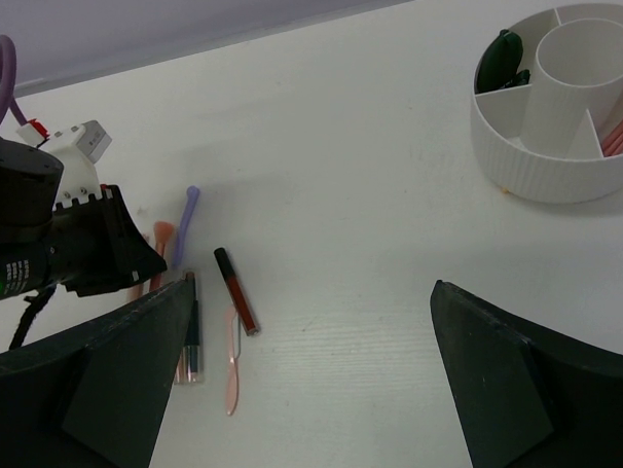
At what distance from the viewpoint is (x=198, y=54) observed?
59.1 centimetres

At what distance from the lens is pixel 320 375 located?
0.37m

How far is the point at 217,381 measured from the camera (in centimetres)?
39.6

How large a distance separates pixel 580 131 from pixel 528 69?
0.08m

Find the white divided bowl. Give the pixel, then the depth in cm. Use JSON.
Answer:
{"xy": [517, 163], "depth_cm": 31.0}

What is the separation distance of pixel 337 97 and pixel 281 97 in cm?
7.6

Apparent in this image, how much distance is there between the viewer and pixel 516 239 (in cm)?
35.9

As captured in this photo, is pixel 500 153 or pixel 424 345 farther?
pixel 424 345

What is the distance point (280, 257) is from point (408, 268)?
0.433 feet

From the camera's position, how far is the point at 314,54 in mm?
520

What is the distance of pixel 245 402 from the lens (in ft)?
1.25

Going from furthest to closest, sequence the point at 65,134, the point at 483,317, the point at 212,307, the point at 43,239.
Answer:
the point at 212,307, the point at 65,134, the point at 43,239, the point at 483,317

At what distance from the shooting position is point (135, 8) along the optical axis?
57.7cm

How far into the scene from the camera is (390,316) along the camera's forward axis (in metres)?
0.37

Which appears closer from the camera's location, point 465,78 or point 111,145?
point 465,78

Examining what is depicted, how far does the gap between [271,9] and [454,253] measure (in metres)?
0.43

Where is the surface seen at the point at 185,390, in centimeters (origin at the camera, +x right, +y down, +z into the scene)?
(-12.6, 15.7, 40.3)

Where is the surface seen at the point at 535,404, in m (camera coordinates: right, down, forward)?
(0.044, 0.034, 0.079)
